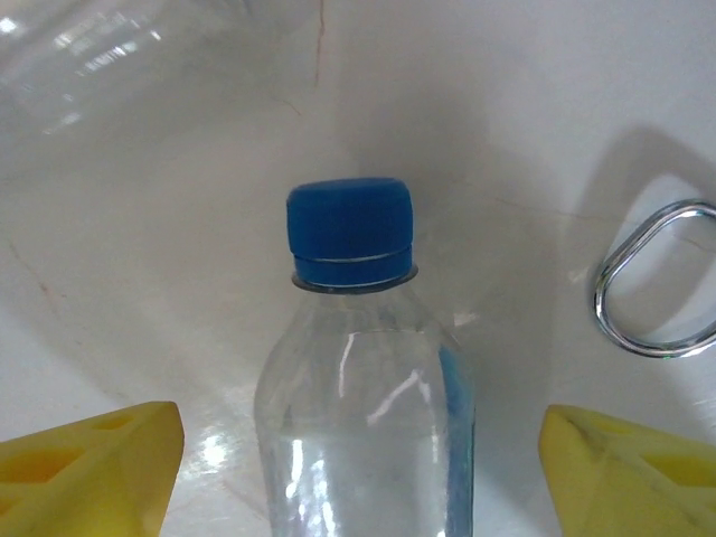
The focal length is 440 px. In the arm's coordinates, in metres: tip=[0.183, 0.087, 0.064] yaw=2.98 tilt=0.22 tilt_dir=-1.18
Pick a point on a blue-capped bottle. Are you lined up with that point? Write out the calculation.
Blue-capped bottle: at (364, 405)
Spot straight below the gripper: (378, 339)
Offset right in the image ~ -0.004 m
Offset up in the image ~ -0.020 m
Image right, in the arm's axes = (cos(yaw), sin(yaw)) = (cos(2.98), sin(2.98)) = (-0.987, 0.161)
Image up, in the arm's axes = (-sin(yaw), cos(yaw)) = (-0.161, -0.987)
Move = offset right * image right + offset up * image up = -0.004 * (-0.987, 0.161) + (-0.020) * (-0.161, -0.987) = (0.007, 0.019) m
New position = tip + move = (0.183, 0.087) + (0.007, 0.019) = (0.190, 0.106) m
Length of the move = sqrt(0.007**2 + 0.019**2) = 0.02025 m
Lined up (within 0.02 m)? 0.02025 >= 0.02, so no
